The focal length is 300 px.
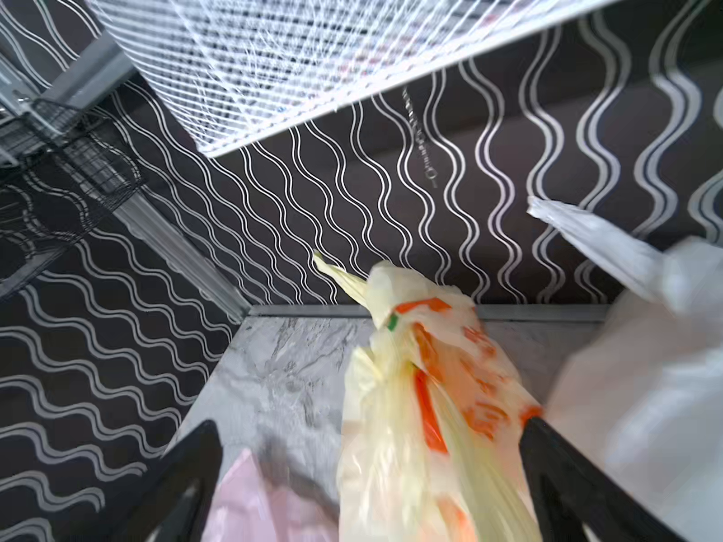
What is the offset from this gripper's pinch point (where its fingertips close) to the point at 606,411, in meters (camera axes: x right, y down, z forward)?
(0.112, 0.013, 0.044)

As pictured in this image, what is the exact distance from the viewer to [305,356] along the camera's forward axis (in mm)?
484

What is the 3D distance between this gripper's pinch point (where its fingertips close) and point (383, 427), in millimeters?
101

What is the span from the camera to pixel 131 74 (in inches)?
13.09

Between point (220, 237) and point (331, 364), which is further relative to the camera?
point (220, 237)

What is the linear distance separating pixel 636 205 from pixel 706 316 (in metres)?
0.19

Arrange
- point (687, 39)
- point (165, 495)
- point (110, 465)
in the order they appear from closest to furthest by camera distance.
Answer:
point (165, 495) < point (687, 39) < point (110, 465)

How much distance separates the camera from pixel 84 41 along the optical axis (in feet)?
1.14

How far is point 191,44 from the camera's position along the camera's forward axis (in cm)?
15.5

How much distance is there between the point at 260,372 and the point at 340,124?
37.8 cm

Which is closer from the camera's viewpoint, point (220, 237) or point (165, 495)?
point (165, 495)

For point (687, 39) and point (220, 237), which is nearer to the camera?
point (687, 39)

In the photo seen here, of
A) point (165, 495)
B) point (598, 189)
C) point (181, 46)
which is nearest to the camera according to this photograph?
point (165, 495)

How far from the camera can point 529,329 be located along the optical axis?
0.35m

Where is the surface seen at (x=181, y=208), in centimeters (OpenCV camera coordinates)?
(-29.6, -9.6, 51.4)

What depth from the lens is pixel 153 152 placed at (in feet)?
1.44

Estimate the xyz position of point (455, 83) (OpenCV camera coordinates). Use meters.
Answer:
(0.082, -0.152, 0.256)

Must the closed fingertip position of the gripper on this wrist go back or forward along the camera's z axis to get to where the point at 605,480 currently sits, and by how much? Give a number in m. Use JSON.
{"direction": "back", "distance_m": 0.026}

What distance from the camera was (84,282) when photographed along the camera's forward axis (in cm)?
47.2

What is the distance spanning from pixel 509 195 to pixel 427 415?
0.23m

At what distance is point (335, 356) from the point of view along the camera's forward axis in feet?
1.50

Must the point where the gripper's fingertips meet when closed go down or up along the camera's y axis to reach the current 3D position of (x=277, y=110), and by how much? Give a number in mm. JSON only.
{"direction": "up", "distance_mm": 129}

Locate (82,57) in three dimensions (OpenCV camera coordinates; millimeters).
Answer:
(-282, -202, 317)

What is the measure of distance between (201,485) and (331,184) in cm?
33.3

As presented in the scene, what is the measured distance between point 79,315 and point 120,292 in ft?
0.19

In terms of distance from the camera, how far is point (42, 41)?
0.36 m

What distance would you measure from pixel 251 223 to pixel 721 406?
49.9 centimetres
